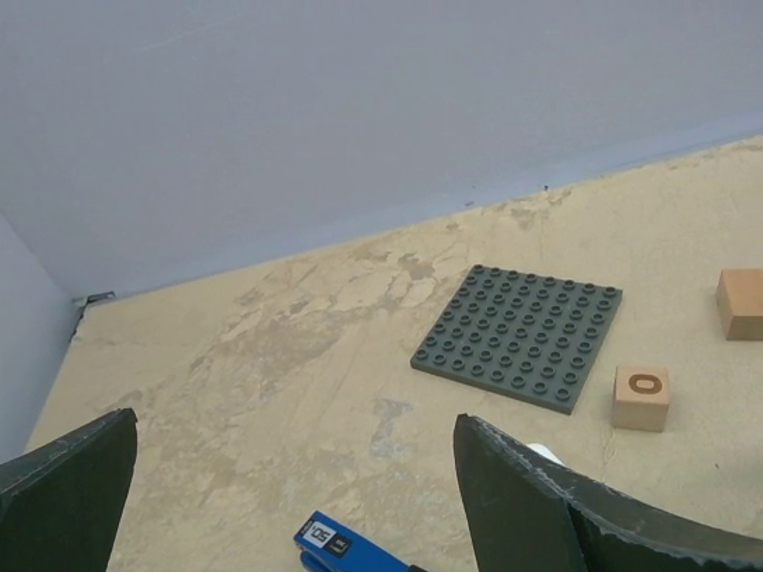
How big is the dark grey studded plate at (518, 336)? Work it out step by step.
Real span ≈ 12.5 cm
Edge pixels: (446, 307), (595, 352)
Span in pixels = sqrt((595 - 446)^2 + (352 - 307)^2) = 156 px
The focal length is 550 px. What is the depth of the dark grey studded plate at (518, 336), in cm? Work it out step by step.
Depth = focal length * real span / span in pixels = 550 * 12.5 / 156 = 44.1 cm
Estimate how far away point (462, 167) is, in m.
0.596
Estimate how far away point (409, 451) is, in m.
0.397
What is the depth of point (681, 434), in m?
0.348
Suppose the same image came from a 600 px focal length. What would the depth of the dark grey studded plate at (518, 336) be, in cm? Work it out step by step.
Depth = focal length * real span / span in pixels = 600 * 12.5 / 156 = 48.1 cm
